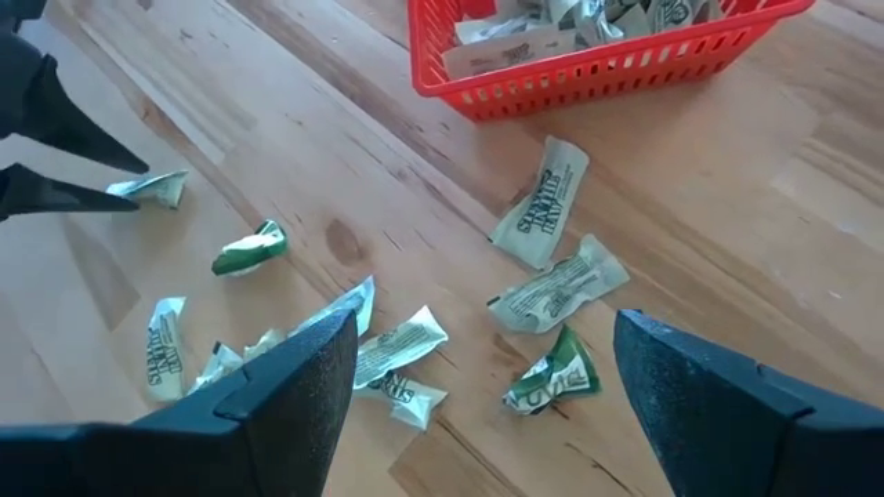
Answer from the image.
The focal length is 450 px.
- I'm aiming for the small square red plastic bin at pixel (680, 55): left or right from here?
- Right.
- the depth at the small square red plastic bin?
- About 19.0 cm.
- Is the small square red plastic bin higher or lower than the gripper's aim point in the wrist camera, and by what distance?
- Up by 6.6 cm.
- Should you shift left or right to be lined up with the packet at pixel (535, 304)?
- Right.
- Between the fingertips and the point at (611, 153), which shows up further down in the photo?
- The fingertips.
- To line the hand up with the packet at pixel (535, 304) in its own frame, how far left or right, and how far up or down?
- Right by 3.0 cm / down by 4.4 cm.
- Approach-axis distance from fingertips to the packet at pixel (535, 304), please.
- About 9.6 cm.
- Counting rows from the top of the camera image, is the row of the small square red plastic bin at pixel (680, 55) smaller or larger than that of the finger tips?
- Smaller.
